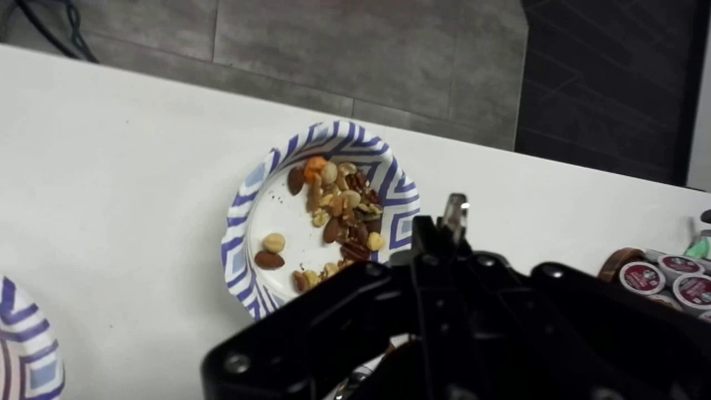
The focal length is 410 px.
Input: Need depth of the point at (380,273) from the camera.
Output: 12.0 cm.
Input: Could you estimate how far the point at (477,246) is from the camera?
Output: 42.0 cm.
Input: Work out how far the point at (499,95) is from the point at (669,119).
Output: 192.8 cm.
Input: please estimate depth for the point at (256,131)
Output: 26.9 cm.
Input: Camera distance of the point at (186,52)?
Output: 103.0 cm.
